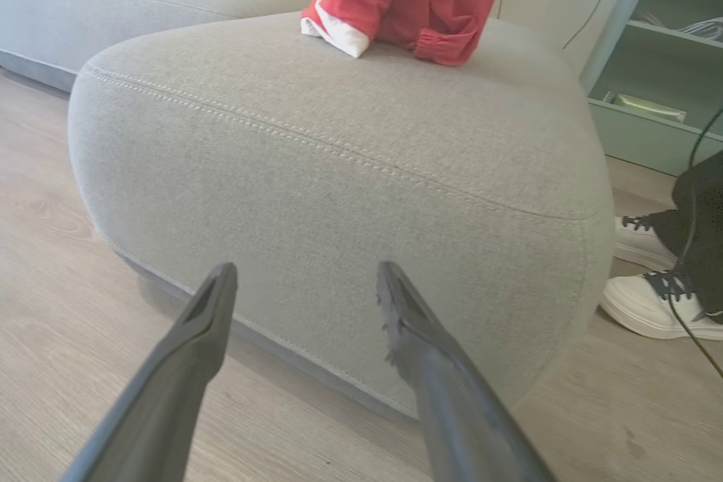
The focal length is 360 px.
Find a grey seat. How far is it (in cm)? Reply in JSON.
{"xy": [364, 168], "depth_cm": 25.5}
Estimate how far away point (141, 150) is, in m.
0.34
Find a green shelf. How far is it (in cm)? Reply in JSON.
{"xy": [646, 138], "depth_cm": 126.4}
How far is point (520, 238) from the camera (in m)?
0.23
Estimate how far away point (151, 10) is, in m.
0.79
